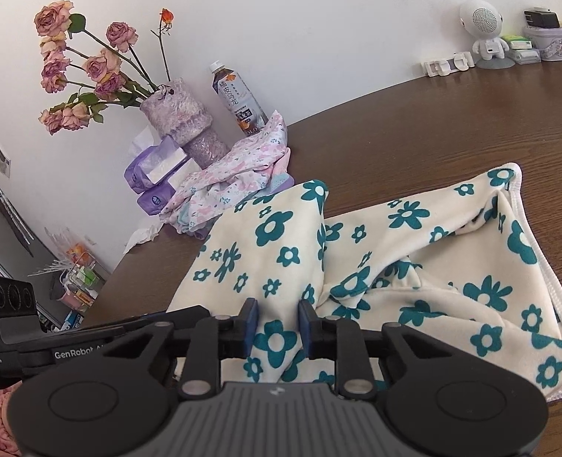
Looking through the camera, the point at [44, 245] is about 199.5 centimetres away.
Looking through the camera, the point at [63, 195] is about 121.5 centimetres away.
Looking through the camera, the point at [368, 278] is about 15.4 centimetres away.
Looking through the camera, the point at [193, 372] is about 6.0 centimetres away.
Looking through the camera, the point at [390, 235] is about 16.9 centimetres away.
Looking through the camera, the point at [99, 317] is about 40.6 centimetres away.
